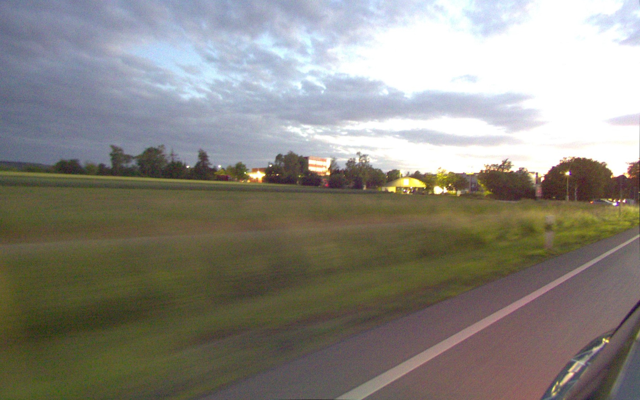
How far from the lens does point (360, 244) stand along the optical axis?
791cm

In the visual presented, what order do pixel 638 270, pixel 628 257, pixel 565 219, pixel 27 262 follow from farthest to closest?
pixel 565 219
pixel 628 257
pixel 638 270
pixel 27 262

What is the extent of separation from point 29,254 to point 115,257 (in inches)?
43.3

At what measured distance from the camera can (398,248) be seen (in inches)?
320

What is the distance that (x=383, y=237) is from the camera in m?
8.63

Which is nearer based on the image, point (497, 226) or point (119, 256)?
point (119, 256)

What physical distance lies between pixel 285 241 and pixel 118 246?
2.90 meters

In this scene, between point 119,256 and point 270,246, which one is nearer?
point 119,256

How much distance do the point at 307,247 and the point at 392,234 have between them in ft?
9.52

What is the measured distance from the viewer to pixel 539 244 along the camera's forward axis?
10.6 metres

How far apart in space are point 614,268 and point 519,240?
14.6ft

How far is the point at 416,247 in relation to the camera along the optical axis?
8629mm

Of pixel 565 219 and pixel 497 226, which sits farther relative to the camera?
pixel 565 219

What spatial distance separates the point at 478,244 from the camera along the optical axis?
10165 mm

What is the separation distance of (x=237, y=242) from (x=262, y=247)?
2.02 feet

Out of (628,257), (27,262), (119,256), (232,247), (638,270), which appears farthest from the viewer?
(628,257)

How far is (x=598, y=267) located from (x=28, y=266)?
410 inches

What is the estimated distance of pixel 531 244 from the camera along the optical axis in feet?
34.3

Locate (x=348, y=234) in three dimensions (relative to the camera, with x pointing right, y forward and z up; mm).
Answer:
(847, 8462, -940)

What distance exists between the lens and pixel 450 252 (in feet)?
30.0

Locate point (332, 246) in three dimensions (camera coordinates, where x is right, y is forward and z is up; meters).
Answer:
(0.37, 7.46, -1.10)

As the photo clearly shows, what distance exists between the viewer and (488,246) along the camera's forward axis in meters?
10.1

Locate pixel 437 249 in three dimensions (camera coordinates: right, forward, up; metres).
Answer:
(3.28, 8.96, -1.40)
